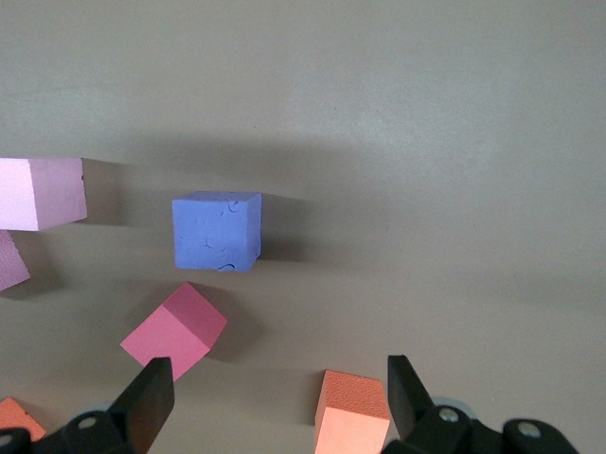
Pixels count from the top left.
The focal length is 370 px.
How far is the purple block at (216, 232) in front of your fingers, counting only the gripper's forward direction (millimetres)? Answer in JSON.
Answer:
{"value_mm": 141}
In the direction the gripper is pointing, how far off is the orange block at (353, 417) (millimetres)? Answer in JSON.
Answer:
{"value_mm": 150}
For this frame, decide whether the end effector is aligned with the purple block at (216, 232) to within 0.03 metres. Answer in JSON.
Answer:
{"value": false}
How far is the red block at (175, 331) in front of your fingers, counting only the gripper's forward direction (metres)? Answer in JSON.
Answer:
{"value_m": 0.153}
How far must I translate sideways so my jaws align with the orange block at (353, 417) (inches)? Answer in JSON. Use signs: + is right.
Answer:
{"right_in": 2.2}
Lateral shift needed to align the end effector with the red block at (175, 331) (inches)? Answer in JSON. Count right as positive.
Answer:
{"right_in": -4.0}
